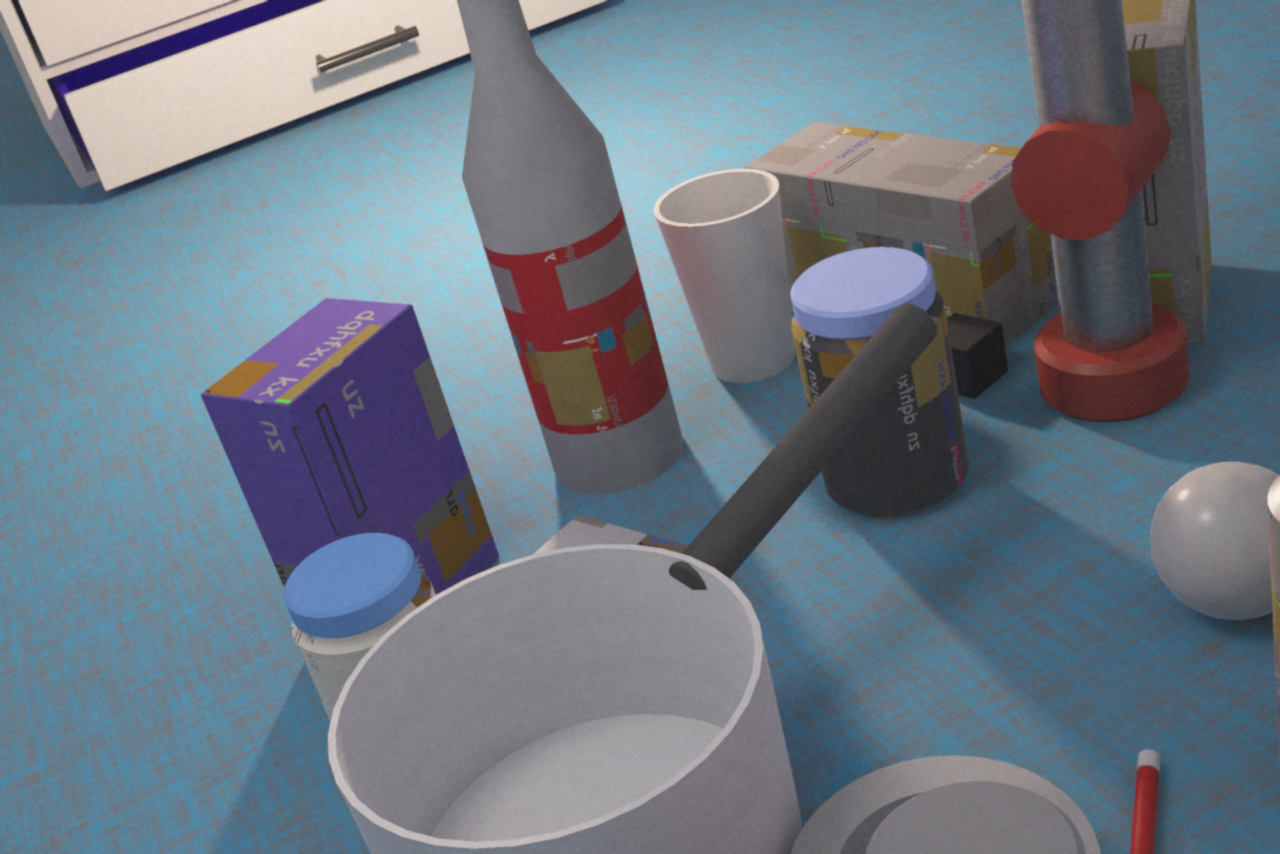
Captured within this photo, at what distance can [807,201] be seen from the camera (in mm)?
962

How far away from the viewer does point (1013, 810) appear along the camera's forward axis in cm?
45.5

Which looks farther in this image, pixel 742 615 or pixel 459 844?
pixel 742 615

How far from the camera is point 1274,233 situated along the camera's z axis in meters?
0.967

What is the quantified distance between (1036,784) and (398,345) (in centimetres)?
36.2

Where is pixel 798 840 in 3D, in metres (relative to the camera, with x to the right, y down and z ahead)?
(0.060, 0.156, 0.613)

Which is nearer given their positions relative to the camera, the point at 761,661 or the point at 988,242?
the point at 761,661

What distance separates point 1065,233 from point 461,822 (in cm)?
40.2

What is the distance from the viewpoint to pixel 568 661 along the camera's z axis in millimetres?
714

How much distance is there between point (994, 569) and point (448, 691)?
0.858 ft

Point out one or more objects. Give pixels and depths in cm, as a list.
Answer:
- box (351, 442): 76.3 cm
- cube (976, 353): 87.9 cm

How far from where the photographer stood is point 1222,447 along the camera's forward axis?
80.0 centimetres

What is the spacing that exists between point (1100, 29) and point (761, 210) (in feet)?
0.732

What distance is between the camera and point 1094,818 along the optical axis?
0.620 metres

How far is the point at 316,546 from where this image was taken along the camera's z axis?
78.0 cm

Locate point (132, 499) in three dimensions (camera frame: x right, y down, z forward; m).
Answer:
(-0.320, 0.046, 1.021)

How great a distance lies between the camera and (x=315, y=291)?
1236 mm
